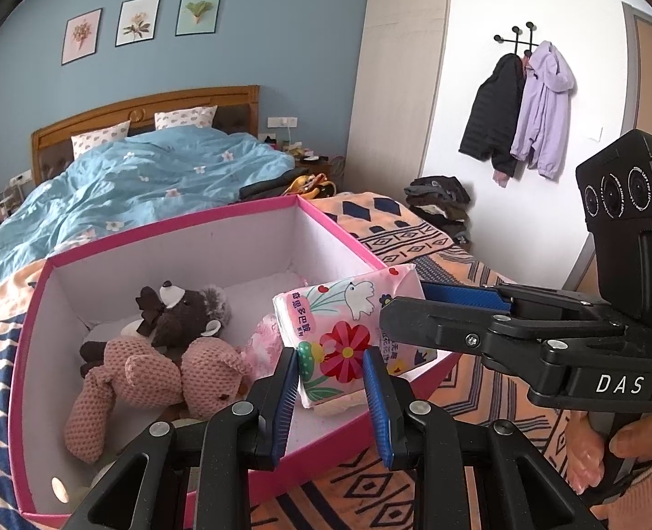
Question: How much distance lies between the dark brown plush seen at (x=186, y=313) and the spot at pixel (x=220, y=137), point to point? No need to be exact. Write numbers in words.
Answer: five feet

Question: How far off is the spot at pixel (x=221, y=111) from whoever took this picture? No need to be exact. Write numbers in words.
Answer: five feet

Question: Which one is closer to the lens, the pink knitted plush seen at (x=149, y=377) or the orange patterned blanket seen at (x=423, y=235), in this image?
Answer: the pink knitted plush

Question: Depth reading at the spot at pixel (x=220, y=137)? No need to be exact. Write numbers in words.
Answer: five feet

Question: Report the depth value at the spot at pixel (x=312, y=147). No need to be exact. Write numbers in words.
Answer: seven feet

Question: Work out whether the tissue pack seen at (x=345, y=331) or the pink-rimmed box seen at (x=259, y=216) is the more distant one.
Answer: the pink-rimmed box

